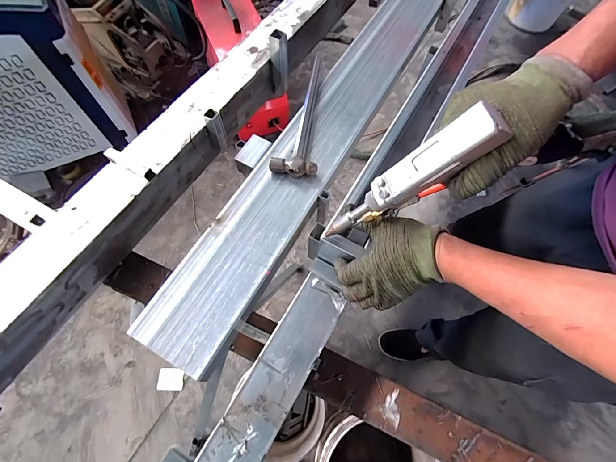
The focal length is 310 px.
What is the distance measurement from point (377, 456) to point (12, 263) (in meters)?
1.171

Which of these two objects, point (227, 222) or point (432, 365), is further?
point (432, 365)

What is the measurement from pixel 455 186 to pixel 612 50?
0.167 metres

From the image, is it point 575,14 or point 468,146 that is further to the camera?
point 575,14

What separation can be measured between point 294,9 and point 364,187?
62.2cm

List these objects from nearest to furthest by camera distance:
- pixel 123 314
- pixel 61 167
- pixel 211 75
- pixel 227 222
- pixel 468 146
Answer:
1. pixel 468 146
2. pixel 227 222
3. pixel 211 75
4. pixel 123 314
5. pixel 61 167

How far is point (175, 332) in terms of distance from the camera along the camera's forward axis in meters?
0.509

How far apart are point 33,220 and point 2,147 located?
80.6cm

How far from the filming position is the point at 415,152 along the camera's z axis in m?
0.314

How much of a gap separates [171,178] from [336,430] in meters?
0.720

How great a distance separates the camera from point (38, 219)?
647 millimetres

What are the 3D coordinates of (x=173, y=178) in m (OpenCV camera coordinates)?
(-0.272, -0.106, 0.635)

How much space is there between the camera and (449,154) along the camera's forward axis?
290mm

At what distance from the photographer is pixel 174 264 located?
1224 mm

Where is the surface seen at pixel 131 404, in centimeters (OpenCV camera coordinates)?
(-59.4, 58.4, 105.4)

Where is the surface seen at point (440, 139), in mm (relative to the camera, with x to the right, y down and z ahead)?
(125, -87, 296)

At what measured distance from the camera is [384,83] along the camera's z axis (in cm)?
75.7

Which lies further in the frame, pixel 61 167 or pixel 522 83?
pixel 61 167

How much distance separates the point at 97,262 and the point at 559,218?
2.607ft

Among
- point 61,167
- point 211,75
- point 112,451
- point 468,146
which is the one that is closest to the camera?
point 468,146

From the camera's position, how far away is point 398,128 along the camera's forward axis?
0.539 metres

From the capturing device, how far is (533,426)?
1.094m

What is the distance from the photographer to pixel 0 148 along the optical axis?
1.148 m
